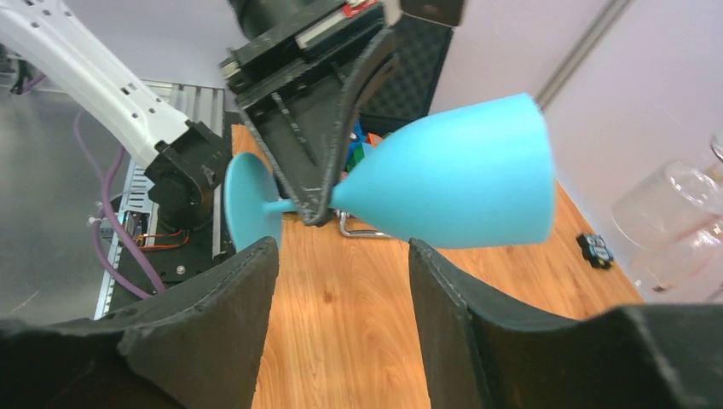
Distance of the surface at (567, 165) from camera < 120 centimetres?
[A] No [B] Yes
B

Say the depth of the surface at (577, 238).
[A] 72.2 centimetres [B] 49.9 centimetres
A

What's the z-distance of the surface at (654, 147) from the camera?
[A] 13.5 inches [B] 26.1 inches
B

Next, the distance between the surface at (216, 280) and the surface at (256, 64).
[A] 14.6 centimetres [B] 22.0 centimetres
A

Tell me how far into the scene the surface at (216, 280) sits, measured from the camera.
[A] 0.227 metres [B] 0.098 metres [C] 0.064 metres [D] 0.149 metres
B

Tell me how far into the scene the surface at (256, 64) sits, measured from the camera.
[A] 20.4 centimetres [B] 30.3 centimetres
A

